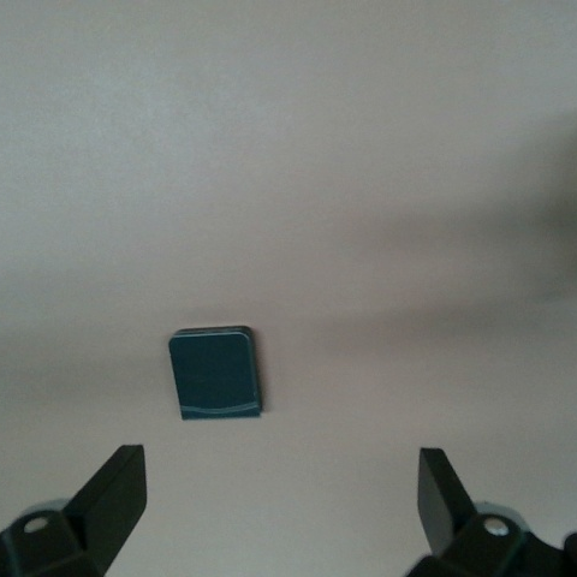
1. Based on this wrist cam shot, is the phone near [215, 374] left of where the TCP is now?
Yes
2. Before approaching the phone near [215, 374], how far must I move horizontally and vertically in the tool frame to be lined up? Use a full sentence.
The sideways and vertical offset from the gripper's axis to the phone near [215, 374] is 7.5 centimeters to the left and 4.1 centimeters down.
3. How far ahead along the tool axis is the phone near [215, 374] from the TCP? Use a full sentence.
For the fingertips to be even with the phone near [215, 374], the arm must advance 23.9 centimeters.
